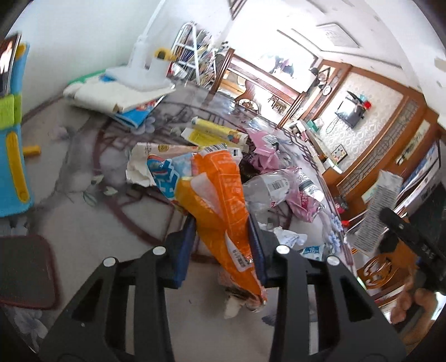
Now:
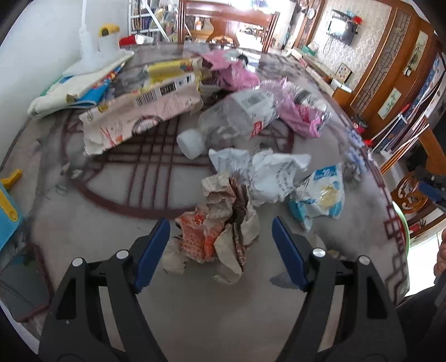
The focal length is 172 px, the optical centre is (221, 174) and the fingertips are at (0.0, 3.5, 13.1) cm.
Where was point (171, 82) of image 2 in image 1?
[224, 151]
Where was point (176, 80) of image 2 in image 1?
[226, 150]
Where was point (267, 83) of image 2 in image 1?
[286, 171]
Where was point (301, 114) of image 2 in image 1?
[302, 200]
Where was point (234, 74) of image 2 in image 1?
[268, 160]
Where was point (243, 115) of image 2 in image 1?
[266, 196]
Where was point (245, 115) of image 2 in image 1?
[267, 196]
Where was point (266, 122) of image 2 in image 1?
[277, 203]
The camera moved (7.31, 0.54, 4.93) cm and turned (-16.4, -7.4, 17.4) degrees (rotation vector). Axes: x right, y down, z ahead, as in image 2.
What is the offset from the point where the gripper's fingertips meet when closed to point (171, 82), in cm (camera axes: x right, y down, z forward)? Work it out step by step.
Same point in image 1: (224, 151)
Lens distortion: too large to triangulate
Depth by eye ≈ 18.8 cm
Right of the camera ≈ -6.4 cm
Down from the camera ≈ -11.7 cm
From the fingertips = (right, down, depth) − fingertips = (-6.4, -11.7, 18.8) − (0.0, 3.5, 13.1) = (-6.4, -15.2, 5.7) cm
Is that point where the fingertips would close? no
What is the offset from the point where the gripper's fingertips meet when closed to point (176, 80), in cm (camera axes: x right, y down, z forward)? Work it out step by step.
Same point in image 1: (226, 150)
Lens distortion: too large to triangulate
Depth by eye ≈ 18.9 cm
Right of the camera ≈ -5.7 cm
Down from the camera ≈ -12.0 cm
From the fingertips = (right, down, depth) − fingertips = (-5.7, -12.0, 18.9) − (0.0, 3.5, 13.1) = (-5.7, -15.5, 5.8) cm
Is that point where the fingertips would close? no
